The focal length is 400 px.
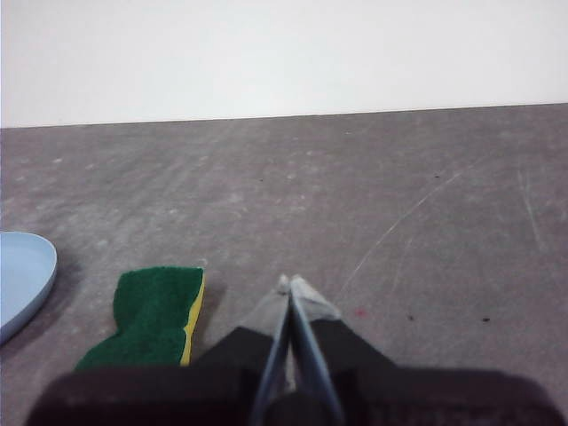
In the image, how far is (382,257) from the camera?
370mm

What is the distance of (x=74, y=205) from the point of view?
20.64 inches

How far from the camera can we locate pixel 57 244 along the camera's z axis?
443mm

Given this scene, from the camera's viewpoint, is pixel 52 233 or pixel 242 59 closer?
pixel 52 233

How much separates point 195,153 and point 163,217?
8.12 inches

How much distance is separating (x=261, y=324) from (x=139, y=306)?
23.3cm

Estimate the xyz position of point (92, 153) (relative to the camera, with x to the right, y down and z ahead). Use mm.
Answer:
(-343, -102, 697)

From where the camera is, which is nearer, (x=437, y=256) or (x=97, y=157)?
(x=437, y=256)

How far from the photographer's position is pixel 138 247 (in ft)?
1.387

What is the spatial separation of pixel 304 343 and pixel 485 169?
0.481 meters

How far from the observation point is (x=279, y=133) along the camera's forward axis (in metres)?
0.702

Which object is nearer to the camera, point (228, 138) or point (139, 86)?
point (228, 138)

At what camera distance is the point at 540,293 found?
1.030ft

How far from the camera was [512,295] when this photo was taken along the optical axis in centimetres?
31.5

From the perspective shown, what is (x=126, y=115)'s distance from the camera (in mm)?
843

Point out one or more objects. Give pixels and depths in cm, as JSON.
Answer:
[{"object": "plate", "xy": [22, 280], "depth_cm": 37.8}, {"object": "sponge", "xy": [152, 314], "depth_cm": 28.6}, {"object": "counter", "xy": [399, 196], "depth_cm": 46.6}]

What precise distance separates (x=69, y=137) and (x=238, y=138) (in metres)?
0.356

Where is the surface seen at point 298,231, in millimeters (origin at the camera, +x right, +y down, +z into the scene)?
(8, 21, 423)
